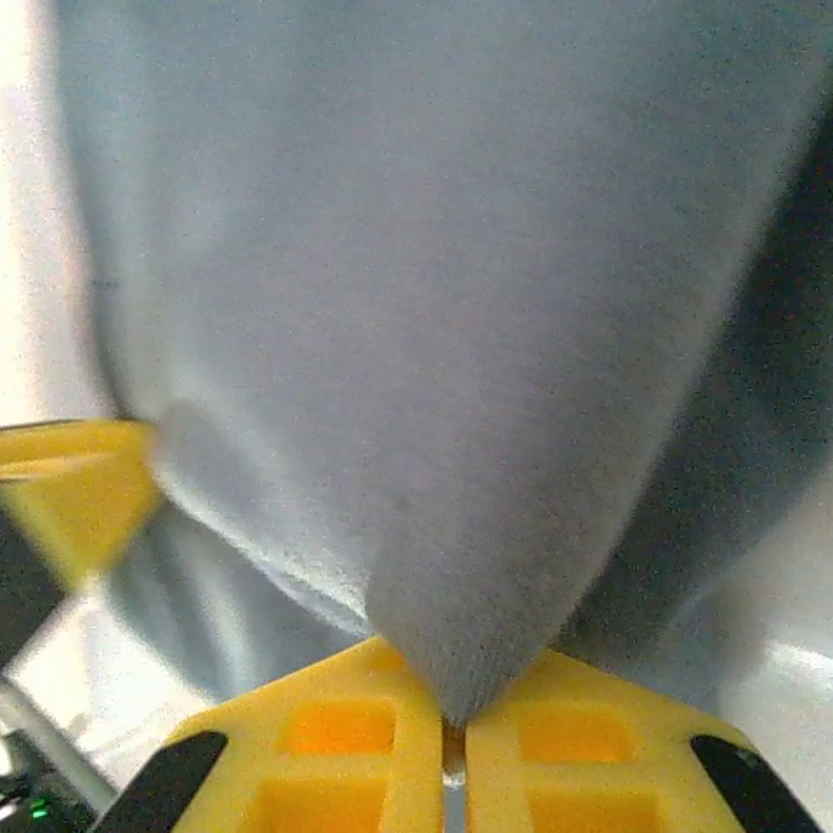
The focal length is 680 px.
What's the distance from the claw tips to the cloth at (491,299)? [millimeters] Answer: 56
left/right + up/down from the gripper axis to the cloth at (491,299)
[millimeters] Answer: 5 to the right, 39 up
